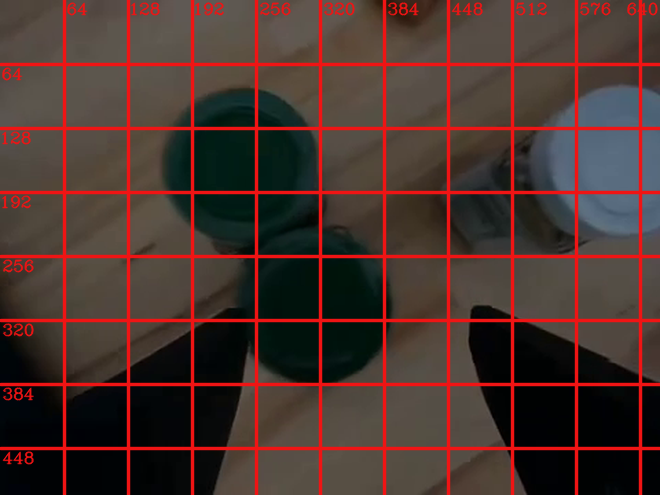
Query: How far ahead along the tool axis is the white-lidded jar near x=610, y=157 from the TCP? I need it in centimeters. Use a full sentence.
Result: Looking down the gripper's axis, the fingertips are behind the white-lidded jar near x=610, y=157 by 3.5 cm.
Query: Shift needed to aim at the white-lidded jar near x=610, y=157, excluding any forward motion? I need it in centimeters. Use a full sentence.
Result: To center the white-lidded jar near x=610, y=157 on the tool axis, the gripper moves 7.5 cm to the right and 3.7 cm up.
